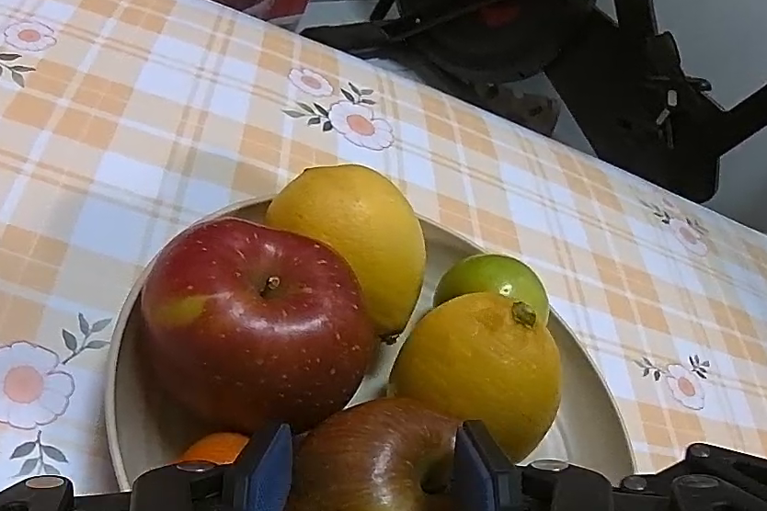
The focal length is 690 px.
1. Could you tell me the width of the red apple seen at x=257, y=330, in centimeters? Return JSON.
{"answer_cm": 6.6}
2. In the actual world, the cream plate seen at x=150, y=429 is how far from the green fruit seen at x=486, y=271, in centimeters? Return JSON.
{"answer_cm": 13.5}
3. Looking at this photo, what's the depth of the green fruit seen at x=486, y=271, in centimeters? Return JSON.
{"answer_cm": 25.6}
